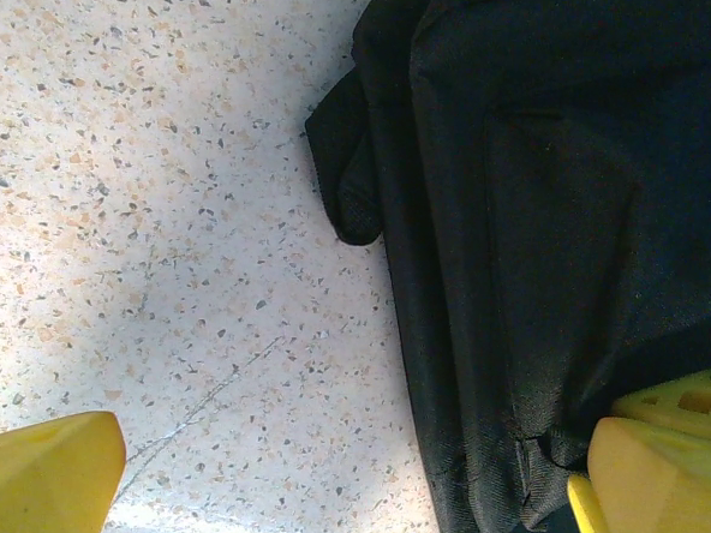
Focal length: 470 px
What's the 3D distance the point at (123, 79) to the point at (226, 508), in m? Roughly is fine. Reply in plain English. The point at (123, 79) and the point at (226, 508) are 0.17 m apart.
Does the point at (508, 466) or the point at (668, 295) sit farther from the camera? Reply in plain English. As for the point at (508, 466) and the point at (668, 295), the farther away is the point at (508, 466).
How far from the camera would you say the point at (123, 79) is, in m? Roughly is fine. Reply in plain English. The z-distance from the camera to the point at (123, 79) is 0.16 m.
